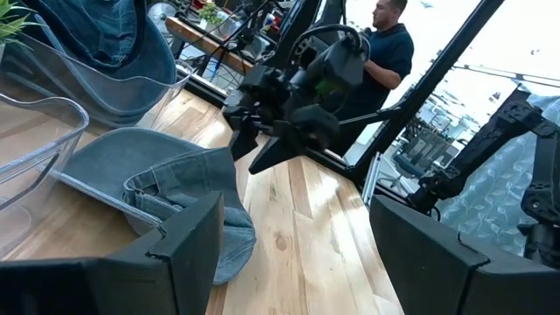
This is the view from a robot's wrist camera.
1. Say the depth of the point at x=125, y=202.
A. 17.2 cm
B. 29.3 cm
B.
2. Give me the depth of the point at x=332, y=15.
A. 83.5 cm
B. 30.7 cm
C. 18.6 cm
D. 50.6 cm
D.
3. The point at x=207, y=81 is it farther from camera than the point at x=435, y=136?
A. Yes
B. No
B.
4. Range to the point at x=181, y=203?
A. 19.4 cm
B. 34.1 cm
B.
